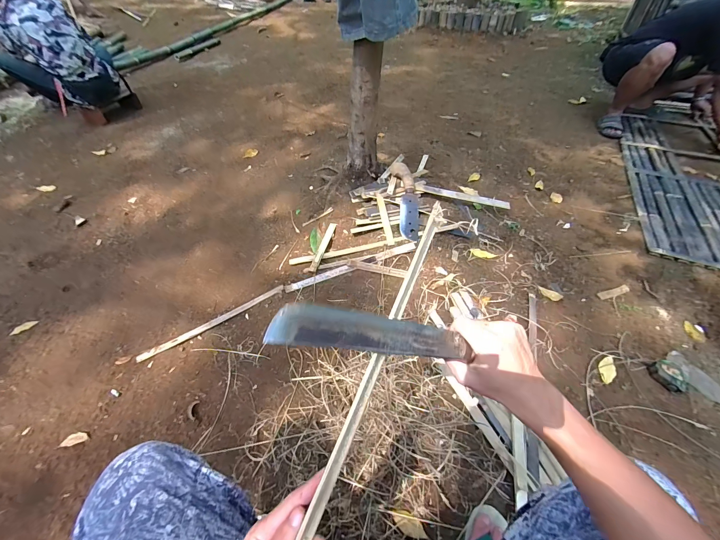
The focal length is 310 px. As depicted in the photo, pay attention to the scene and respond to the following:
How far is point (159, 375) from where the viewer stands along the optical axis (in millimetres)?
896

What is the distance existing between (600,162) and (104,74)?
316.6cm

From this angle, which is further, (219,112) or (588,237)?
(219,112)

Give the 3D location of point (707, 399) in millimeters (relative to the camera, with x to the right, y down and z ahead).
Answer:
(966, 359, 849)

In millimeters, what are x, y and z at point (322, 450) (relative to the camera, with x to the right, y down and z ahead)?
(-92, 445, 753)

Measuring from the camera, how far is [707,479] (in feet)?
2.36

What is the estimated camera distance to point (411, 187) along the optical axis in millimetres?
1256

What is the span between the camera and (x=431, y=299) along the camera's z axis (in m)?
1.03

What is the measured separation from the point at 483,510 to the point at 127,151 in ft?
7.73

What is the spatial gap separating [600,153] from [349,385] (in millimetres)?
2100

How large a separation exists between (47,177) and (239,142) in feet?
3.30

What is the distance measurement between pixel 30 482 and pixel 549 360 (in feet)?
4.51

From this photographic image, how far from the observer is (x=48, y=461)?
2.461 ft

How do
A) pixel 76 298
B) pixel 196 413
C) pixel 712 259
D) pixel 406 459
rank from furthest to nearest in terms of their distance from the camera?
1. pixel 712 259
2. pixel 76 298
3. pixel 196 413
4. pixel 406 459

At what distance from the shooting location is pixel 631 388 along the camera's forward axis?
86.1cm

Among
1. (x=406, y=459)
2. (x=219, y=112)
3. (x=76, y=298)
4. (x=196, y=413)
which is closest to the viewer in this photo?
(x=406, y=459)

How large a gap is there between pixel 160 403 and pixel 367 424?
22.39 inches

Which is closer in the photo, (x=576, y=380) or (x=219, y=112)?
(x=576, y=380)

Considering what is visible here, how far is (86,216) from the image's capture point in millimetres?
1418

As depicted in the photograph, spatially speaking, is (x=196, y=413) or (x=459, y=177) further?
(x=459, y=177)

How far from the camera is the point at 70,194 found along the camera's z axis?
152.9cm

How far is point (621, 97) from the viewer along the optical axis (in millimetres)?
1957

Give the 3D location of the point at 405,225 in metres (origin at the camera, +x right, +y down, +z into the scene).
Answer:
(0.176, -0.172, 1.185)
